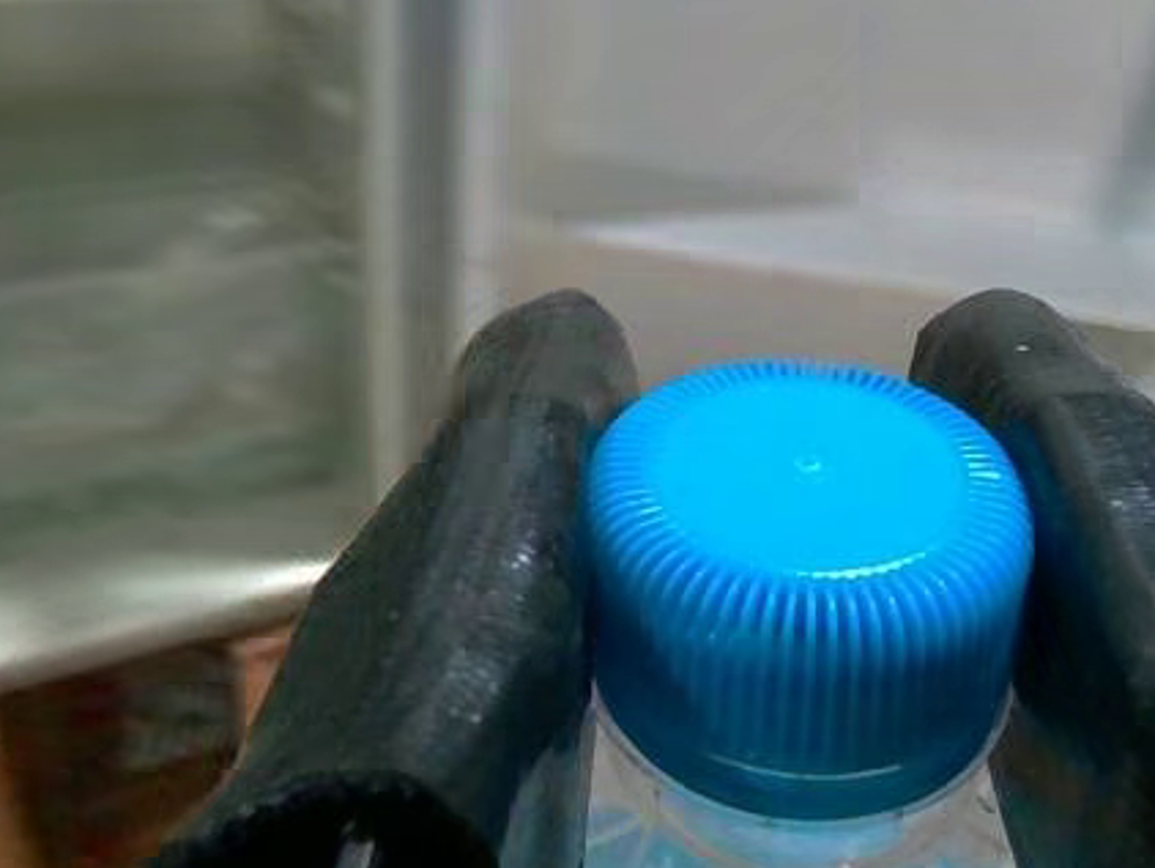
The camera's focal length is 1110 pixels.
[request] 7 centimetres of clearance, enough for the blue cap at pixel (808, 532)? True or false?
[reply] True
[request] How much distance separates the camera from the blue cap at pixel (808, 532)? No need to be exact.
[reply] Close to 3 inches.
